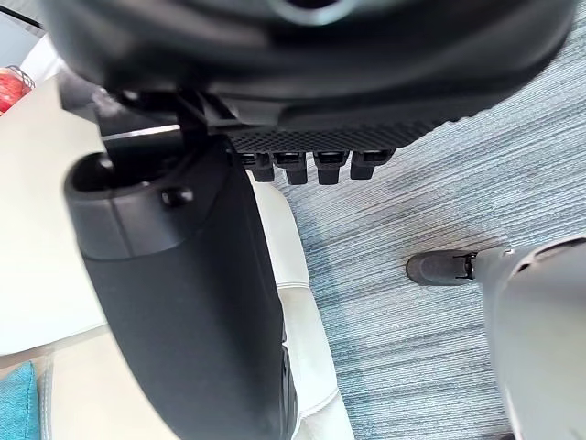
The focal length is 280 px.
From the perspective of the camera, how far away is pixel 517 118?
551 mm

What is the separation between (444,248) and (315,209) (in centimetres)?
30.8

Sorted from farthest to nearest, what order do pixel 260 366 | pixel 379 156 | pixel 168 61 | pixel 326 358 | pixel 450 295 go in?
pixel 450 295, pixel 326 358, pixel 379 156, pixel 260 366, pixel 168 61

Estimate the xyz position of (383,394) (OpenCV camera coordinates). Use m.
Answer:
(0.180, 0.361, 0.589)

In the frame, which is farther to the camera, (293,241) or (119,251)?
(293,241)

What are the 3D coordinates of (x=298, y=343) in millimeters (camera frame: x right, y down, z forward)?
(-1, 160, 374)

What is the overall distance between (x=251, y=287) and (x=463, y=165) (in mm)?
642

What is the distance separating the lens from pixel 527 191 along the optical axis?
52.3 cm

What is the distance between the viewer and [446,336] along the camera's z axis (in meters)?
0.555

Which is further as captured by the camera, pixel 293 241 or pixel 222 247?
pixel 293 241

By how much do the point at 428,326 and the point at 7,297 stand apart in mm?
666

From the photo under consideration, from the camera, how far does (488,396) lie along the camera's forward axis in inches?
20.45

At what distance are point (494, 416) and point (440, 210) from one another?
401mm

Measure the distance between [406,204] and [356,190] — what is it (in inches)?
4.73

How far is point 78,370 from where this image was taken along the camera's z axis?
1.163 ft

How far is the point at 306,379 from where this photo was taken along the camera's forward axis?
363 mm

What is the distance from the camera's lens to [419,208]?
60.0 centimetres

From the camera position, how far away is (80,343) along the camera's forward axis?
1.203ft

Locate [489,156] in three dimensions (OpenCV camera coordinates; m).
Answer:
(0.387, -0.139, 0.561)

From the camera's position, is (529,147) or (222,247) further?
(529,147)

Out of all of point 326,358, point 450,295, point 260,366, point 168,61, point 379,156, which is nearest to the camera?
point 168,61

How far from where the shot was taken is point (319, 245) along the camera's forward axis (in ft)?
2.266
